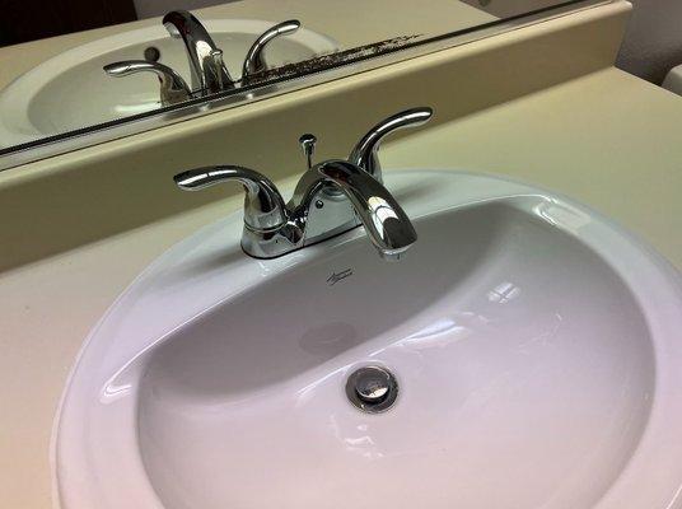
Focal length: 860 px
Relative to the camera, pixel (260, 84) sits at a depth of 1008 mm.
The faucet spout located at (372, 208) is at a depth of 809 mm.
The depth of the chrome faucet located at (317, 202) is 908 mm.
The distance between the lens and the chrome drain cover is 958 mm.
